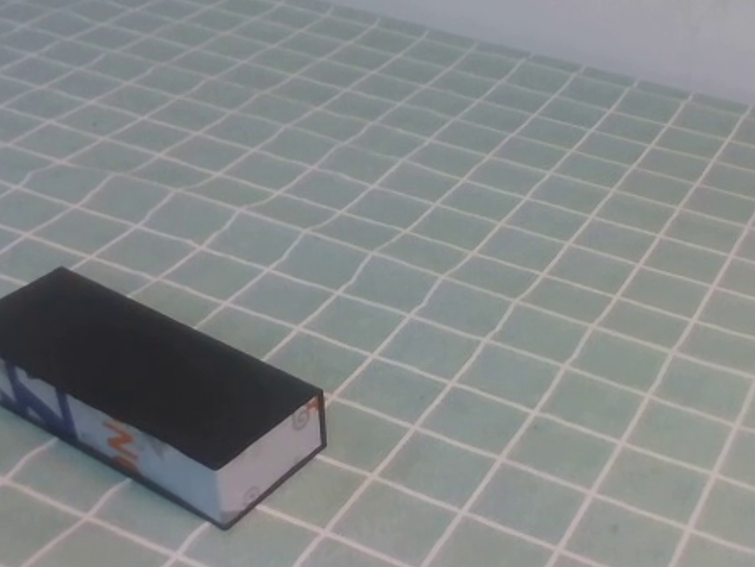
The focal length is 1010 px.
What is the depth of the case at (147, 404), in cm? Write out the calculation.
Physical size ≈ 7.7 cm
Opposite edges: (117, 469), (185, 325)
Size in pixels = sqrt((185 - 117)^2 + (469 - 325)^2) = 159 px
Distance = focal length * physical size / size in pixels = 1010 * 7.7 / 159 = 48.9 cm
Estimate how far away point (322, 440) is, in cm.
48.3
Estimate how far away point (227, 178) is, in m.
0.676
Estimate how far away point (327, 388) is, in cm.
52.1
